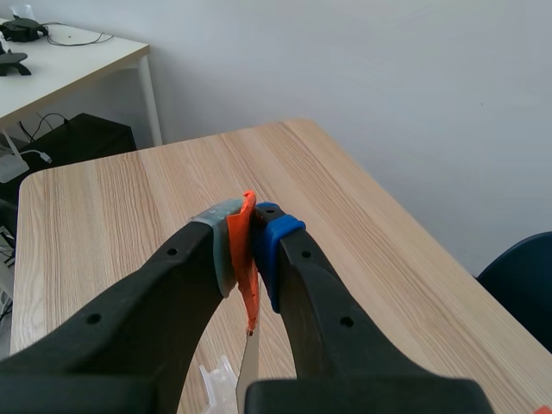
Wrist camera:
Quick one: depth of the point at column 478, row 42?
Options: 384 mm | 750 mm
750 mm
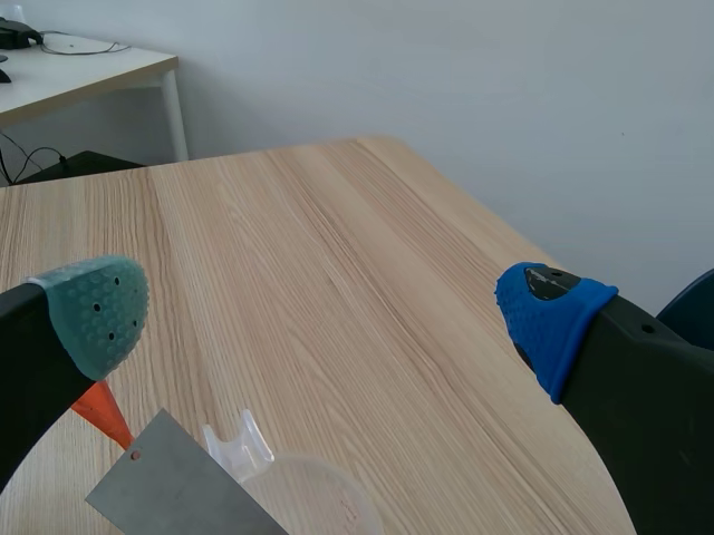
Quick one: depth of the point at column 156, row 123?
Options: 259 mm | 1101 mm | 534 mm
1101 mm
